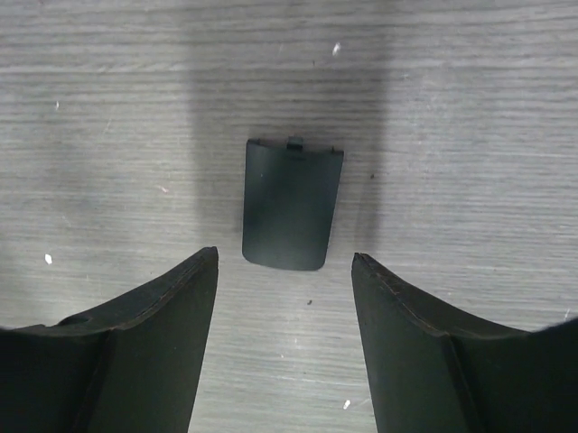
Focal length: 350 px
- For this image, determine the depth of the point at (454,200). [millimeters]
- Around 144 mm.
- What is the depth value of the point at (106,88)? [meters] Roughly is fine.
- Around 0.14 m.
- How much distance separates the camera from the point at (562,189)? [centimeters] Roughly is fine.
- Around 14 cm.
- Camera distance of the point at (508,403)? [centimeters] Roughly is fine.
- Around 5 cm.
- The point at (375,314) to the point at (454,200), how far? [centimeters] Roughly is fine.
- Around 7 cm.
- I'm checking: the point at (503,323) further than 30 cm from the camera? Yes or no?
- No.
